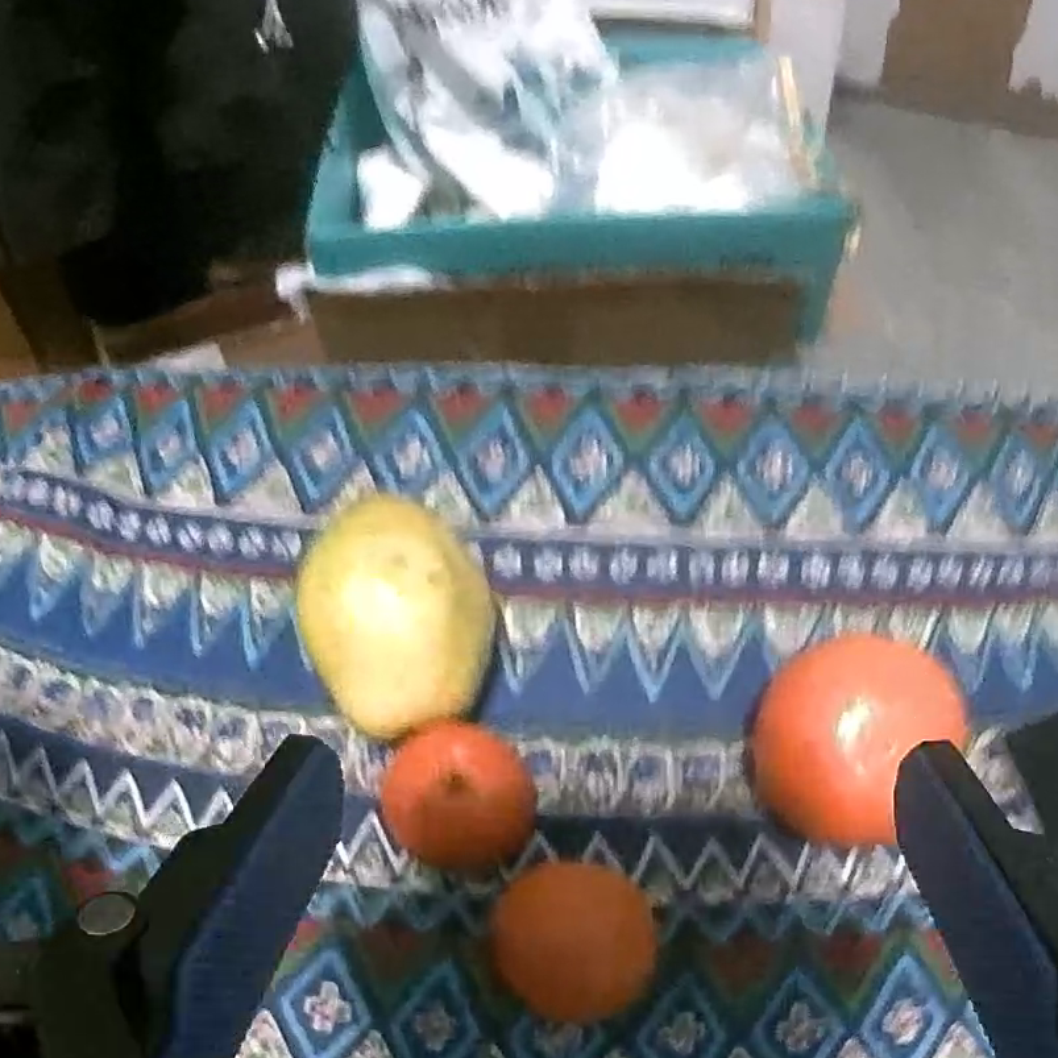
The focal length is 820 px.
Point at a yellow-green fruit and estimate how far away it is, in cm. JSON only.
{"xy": [394, 609], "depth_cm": 22.8}
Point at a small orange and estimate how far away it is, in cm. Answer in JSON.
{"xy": [577, 942], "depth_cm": 19.6}
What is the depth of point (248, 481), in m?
0.309
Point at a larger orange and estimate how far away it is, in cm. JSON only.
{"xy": [841, 717], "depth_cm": 22.4}
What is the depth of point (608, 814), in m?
0.255
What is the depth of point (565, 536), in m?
0.307
